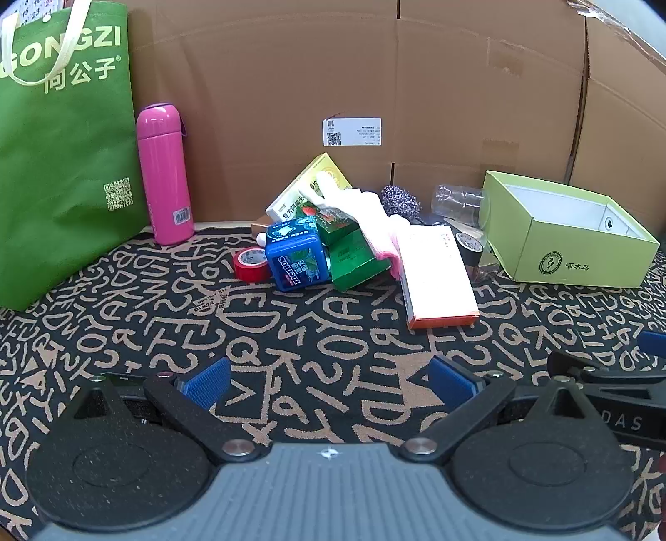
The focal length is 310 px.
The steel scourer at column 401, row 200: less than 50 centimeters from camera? yes
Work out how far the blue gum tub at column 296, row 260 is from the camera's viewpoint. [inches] 11.3 inches
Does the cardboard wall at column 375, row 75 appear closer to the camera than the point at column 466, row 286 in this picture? no
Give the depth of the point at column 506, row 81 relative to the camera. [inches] 12.9 inches
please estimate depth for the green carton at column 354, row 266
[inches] 11.8 inches
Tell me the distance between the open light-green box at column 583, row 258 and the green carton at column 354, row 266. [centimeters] 30.0 centimeters
